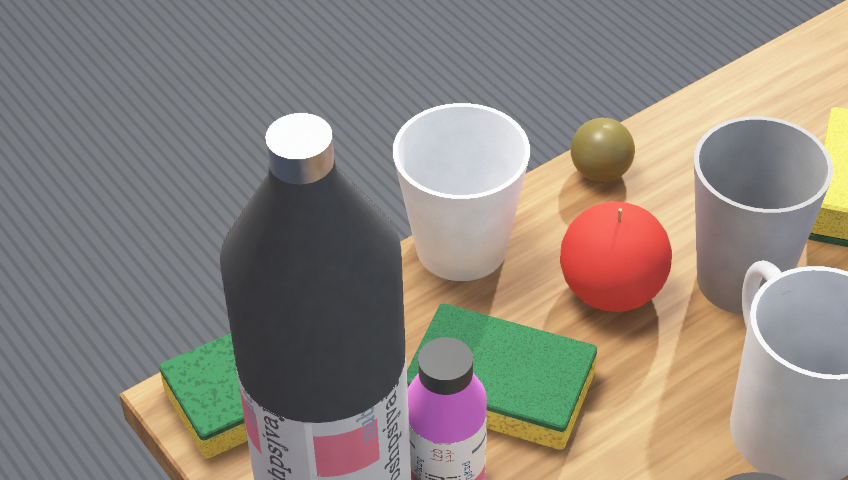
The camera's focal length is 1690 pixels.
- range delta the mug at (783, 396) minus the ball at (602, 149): -19.4 centimeters
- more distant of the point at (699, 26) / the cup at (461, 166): the point at (699, 26)
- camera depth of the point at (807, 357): 103.7 centimeters
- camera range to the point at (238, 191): 219.7 centimeters
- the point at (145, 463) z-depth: 190.6 centimeters
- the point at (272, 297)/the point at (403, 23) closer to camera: the point at (272, 297)
